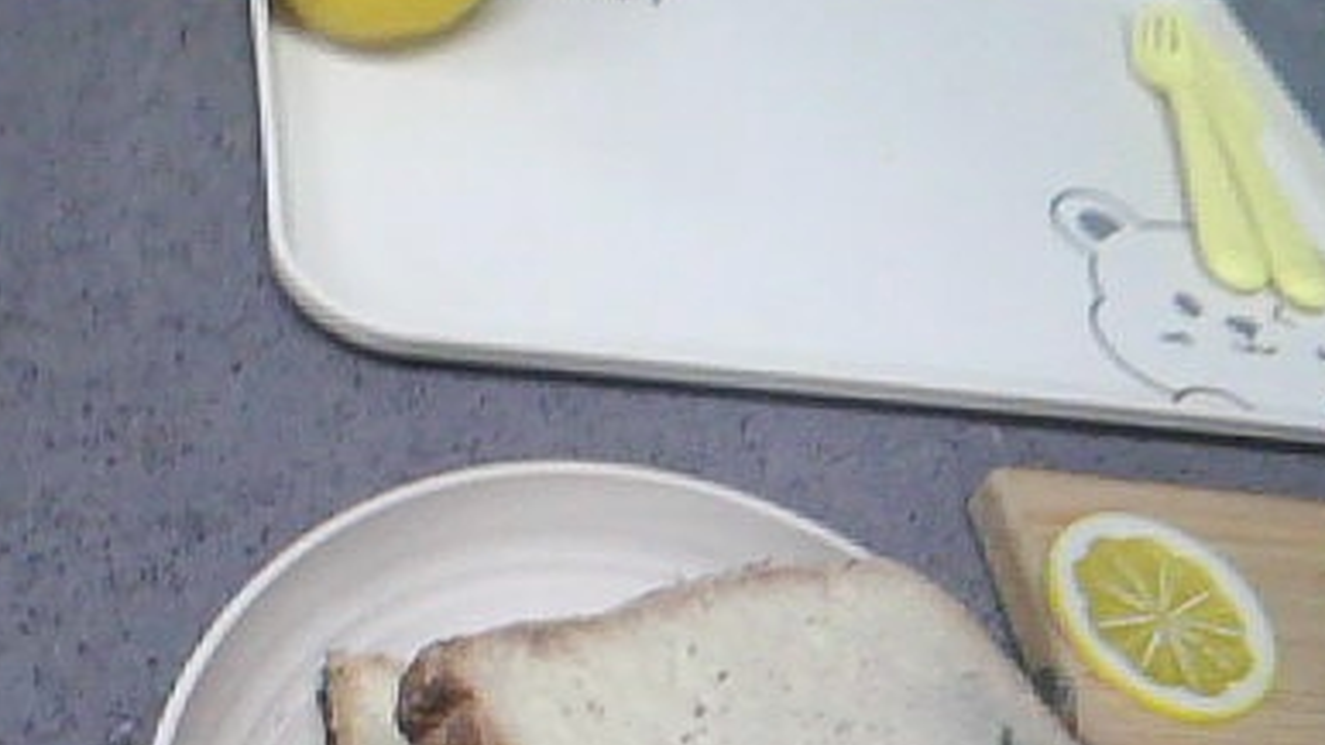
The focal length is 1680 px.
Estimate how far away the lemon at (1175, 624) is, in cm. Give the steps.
Real size: about 6.0 cm
Opposite edges: (1052, 550), (1272, 683)
Size in the image = sqrt((1272 - 1052)^2 + (683 - 550)^2) = 257 px
Depth = focal length * real size / size in the image = 1680 * 6.0 / 257 = 39.2 cm
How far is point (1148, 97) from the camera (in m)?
0.601
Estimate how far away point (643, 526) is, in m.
0.374
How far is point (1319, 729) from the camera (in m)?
0.404
